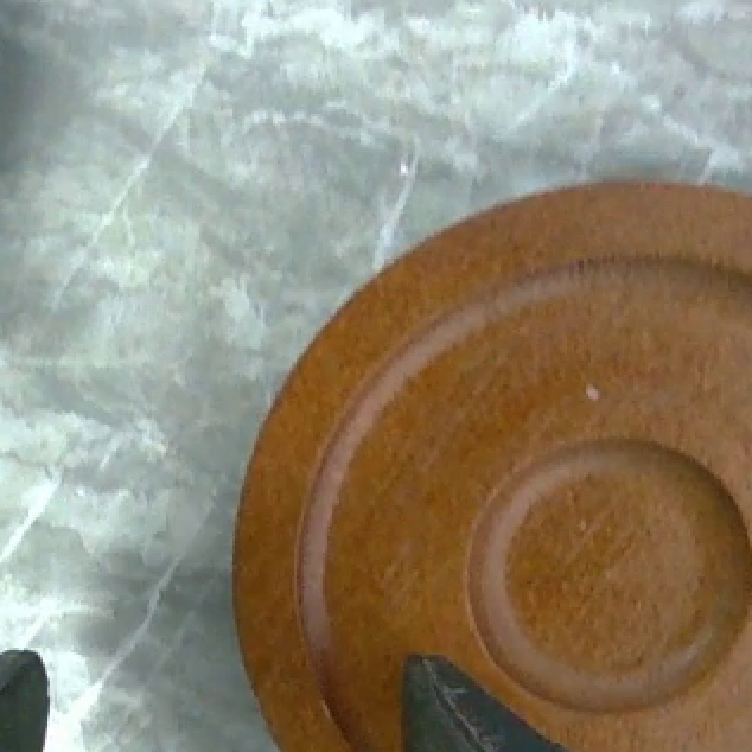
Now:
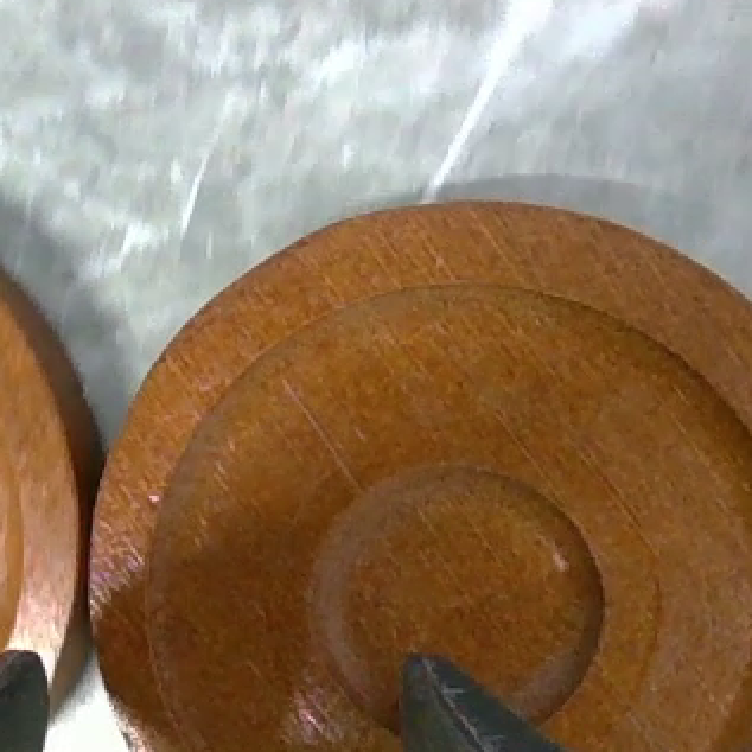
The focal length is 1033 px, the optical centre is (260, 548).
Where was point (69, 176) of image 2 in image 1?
[649, 93]
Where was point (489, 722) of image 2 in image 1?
on the gripper
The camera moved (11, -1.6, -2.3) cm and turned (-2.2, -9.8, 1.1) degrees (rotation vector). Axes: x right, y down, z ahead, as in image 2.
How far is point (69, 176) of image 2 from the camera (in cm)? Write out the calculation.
Same point in image 1: (649, 93)
Lens distortion: small
With the camera's turn undone = (649, 93) rotated by (2.2, 9.8, -1.1) degrees = (866, -7)
Disparity in x = 866 - 69 = 797 px
Pixels from centre = 866 - 260 = 606 px
Depth = (focal length · move right - pixels from centre · move ahead) / disparity = (1033 · 11 - 606 · (-2.3)) / 797 = (11363 - (-1393.8)) / 797 = 12756.8 / 797 = 16.0 cm
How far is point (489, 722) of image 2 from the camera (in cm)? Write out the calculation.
Same point in image 1: it moves with the camera, so can't triangulate
Depth by eye ≈ 11.1 cm
